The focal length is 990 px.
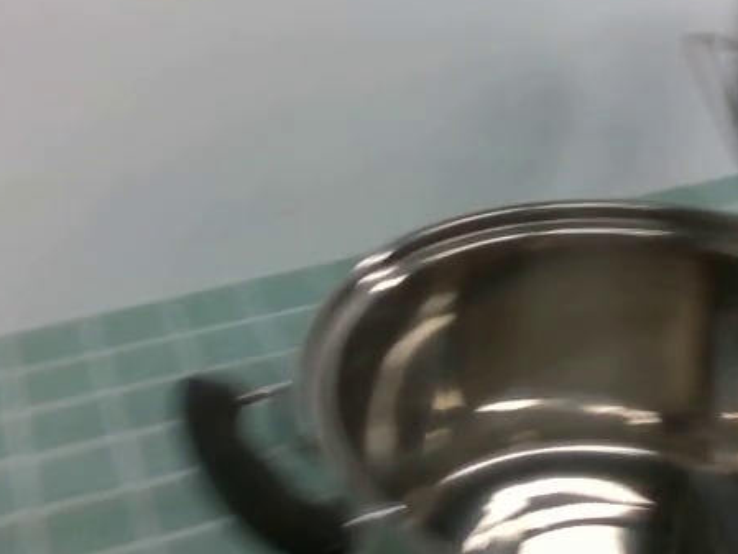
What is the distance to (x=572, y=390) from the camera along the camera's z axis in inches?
17.30

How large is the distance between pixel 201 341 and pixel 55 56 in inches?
6.87

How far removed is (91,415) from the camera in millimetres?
519

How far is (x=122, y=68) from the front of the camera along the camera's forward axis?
54.0cm

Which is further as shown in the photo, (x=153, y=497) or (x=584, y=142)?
(x=584, y=142)

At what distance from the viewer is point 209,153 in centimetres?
57.7

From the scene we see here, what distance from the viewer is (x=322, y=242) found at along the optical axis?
2.072 ft

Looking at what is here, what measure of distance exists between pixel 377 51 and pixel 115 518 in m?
0.300

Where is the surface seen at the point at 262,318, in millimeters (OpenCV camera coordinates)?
(-64, 25, 594)

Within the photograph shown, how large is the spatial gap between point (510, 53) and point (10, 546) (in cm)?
39.4

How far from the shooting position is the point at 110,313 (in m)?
0.603

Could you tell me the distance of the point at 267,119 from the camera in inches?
22.79

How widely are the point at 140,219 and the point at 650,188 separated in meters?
0.353

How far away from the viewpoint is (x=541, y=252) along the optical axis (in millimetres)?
418

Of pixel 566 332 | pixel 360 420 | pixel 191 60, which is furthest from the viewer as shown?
pixel 191 60

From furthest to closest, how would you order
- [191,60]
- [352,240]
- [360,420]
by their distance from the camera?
[352,240] → [191,60] → [360,420]

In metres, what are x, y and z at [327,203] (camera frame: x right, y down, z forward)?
(-0.026, -0.046, 0.619)

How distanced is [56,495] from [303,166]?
24.1cm

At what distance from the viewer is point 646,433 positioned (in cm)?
43.9

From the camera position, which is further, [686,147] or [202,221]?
[686,147]

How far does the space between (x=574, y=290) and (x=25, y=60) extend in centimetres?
30.9

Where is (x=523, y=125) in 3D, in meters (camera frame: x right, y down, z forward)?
(0.099, -0.097, 0.641)

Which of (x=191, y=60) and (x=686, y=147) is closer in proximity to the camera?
(x=191, y=60)
